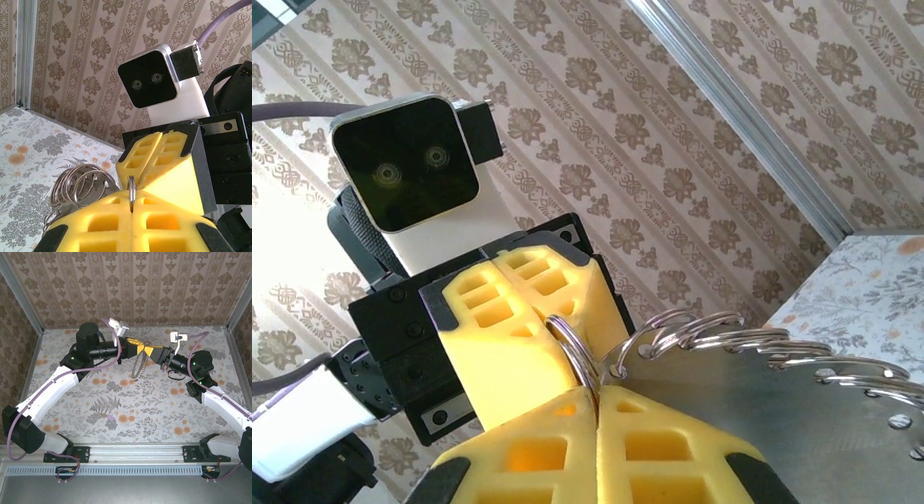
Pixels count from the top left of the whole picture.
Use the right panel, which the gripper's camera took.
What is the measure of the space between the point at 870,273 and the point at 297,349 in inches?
37.30

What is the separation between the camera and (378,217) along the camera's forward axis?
6.12 inches

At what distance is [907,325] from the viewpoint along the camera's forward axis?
51.8cm

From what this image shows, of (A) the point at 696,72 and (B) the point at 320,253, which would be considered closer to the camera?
(B) the point at 320,253

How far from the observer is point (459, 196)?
6.58 inches

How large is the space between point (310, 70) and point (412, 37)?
17.4cm

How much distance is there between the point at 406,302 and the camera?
157mm

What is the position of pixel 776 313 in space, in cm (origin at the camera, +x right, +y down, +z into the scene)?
(34.0, 11.3, 74.9)

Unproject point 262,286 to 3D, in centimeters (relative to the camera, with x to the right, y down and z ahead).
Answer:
(-54.3, 5.9, 67.1)

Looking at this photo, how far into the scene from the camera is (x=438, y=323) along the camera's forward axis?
116 mm

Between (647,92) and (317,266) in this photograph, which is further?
(647,92)

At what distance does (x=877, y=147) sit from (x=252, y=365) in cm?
106.4

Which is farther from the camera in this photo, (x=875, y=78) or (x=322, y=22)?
(x=322, y=22)

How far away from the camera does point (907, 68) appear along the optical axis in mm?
505

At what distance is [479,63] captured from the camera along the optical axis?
71.9 cm

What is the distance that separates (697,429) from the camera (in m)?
0.07

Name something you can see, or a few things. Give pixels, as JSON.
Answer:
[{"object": "keyring", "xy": [575, 352]}]

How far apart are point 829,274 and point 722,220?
8.28 inches
